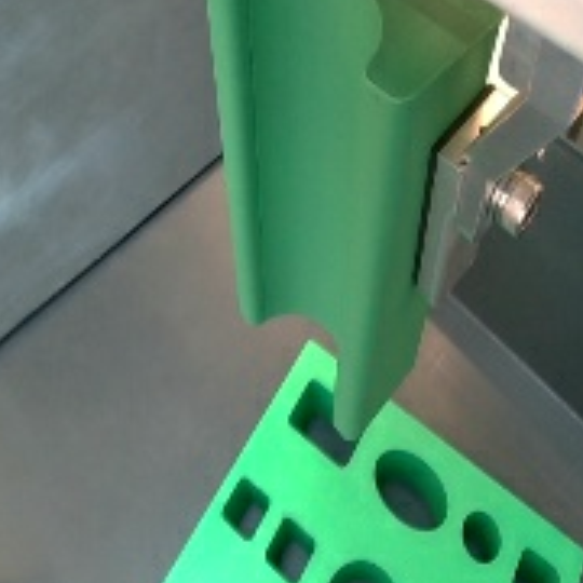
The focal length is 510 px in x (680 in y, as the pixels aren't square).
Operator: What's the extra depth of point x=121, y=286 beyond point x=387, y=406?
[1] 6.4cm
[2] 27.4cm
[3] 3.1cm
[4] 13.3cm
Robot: 4
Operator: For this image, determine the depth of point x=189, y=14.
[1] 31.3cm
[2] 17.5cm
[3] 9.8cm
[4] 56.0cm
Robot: 4
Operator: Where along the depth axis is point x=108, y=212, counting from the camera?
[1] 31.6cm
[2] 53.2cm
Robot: 2
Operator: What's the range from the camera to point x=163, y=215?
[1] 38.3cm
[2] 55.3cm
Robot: 2
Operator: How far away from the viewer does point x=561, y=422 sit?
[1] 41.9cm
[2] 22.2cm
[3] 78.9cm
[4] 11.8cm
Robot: 1
